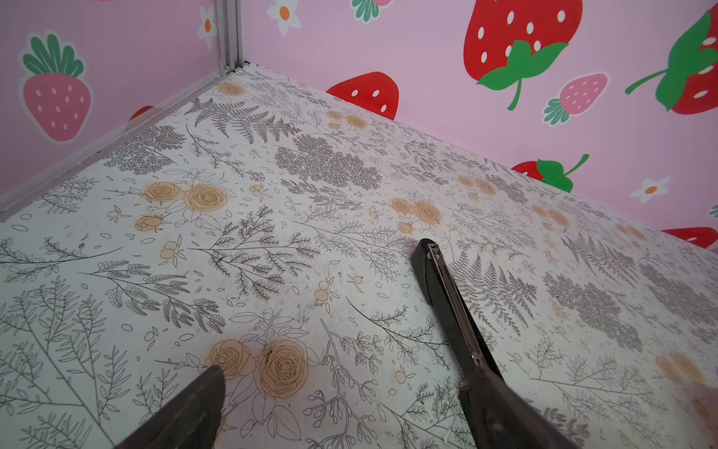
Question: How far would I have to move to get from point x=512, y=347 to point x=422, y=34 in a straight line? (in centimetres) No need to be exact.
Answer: 49 centimetres

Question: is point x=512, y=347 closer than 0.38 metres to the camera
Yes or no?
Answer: yes

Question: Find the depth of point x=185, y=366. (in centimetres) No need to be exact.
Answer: 18 centimetres

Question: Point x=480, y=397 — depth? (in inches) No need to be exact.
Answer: 3 inches

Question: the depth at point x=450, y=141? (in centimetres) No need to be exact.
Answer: 56 centimetres

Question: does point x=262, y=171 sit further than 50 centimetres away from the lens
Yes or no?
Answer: no

